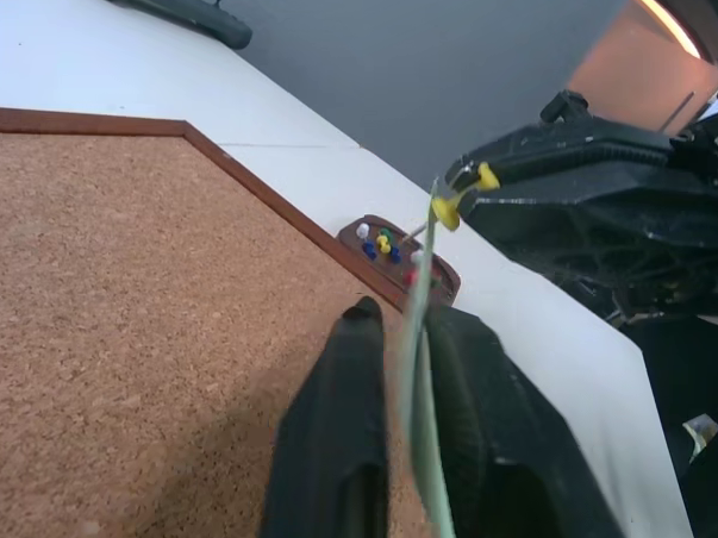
Q: Find which of the spot at (553, 412) and the spot at (70, 325) lies farther from the camera.
(1) the spot at (553, 412)
(2) the spot at (70, 325)
A: (2)
Q: Relative to the camera, is the spot at (105, 177) nearer than the spot at (560, 221)?
(1) No
(2) Yes
A: (1)
Q: Who's farther from the camera here, the spot at (645, 515) or the spot at (198, 417)?
(1) the spot at (198, 417)
(2) the spot at (645, 515)
A: (2)
Q: how far is the spot at (645, 515) from the spot at (560, 221) in real life
(1) 43 centimetres
(2) 27 centimetres
A: (2)
Q: Could you estimate how far the spot at (139, 333) is from the camera?
(1) 44 centimetres
(2) 15 centimetres
(3) 31 centimetres
(4) 22 centimetres
A: (2)
